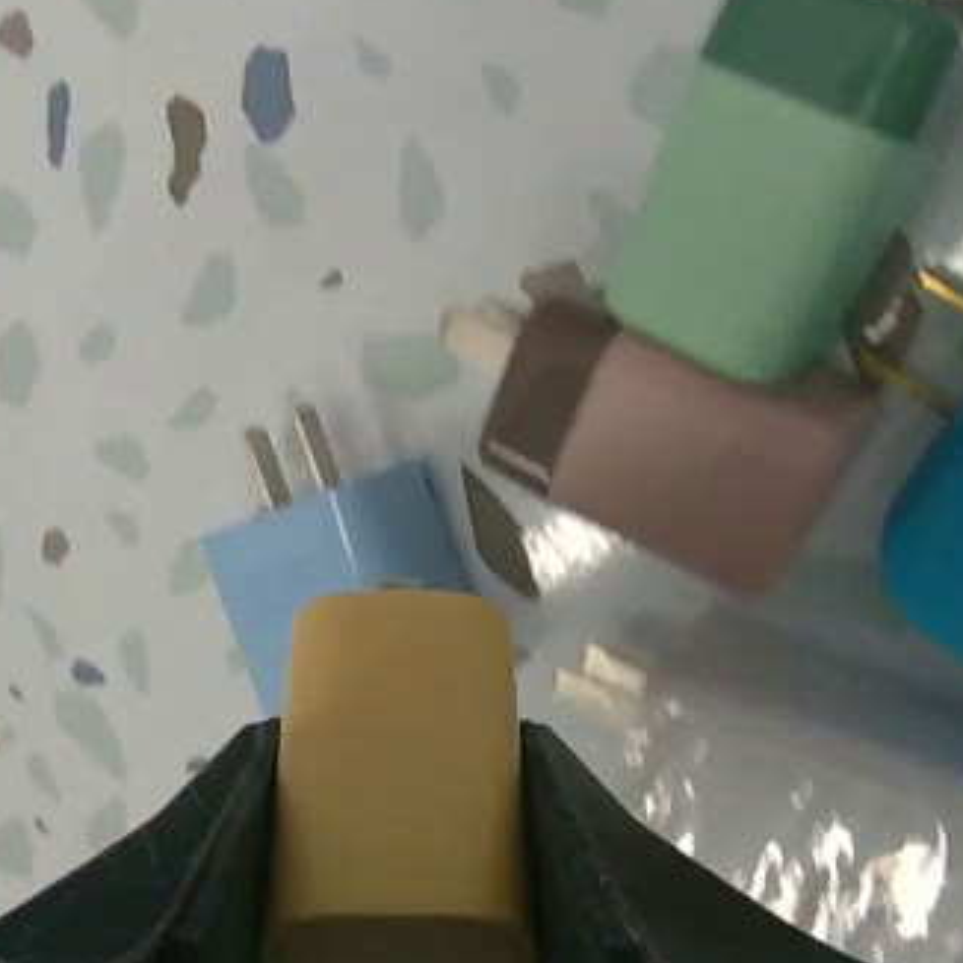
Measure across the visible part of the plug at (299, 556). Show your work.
Real size ≈ 4.4 cm
Edges: (216, 589), (439, 502)
Size in the image = √((439 - 216)² + (589 - 502)²) = 239 px
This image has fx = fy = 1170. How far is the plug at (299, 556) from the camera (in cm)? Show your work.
Depth = focal length × real size / size in the image = 1170 × 4.4 / 239 = 21.5 cm
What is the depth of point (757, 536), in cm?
15.1
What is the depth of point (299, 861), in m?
0.118
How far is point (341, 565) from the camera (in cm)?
20.0
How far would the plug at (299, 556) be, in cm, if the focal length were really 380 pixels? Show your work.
Depth = focal length × real size / size in the image = 380 × 4.4 / 239 = 7.0 cm
